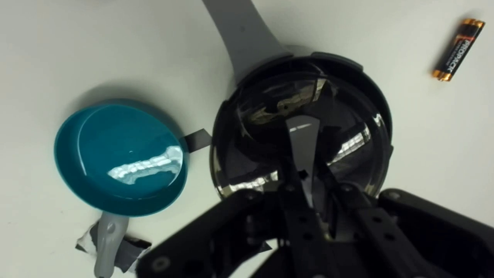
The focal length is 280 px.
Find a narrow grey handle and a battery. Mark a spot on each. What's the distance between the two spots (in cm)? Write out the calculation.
Narrow grey handle: at (304, 138), depth ≈ 16.2 cm
Battery: at (459, 50), depth ≈ 23.0 cm
Offset across the image ≈ 15.7 cm
Depth offset = 23.0 - 16.2 = 6.8 cm
Total distance = √(offset across the image² + depth offset²) = √(15.7² + 6.8²) = 17.1 cm
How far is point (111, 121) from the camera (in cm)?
25.5
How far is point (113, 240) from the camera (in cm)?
28.7
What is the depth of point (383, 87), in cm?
25.2
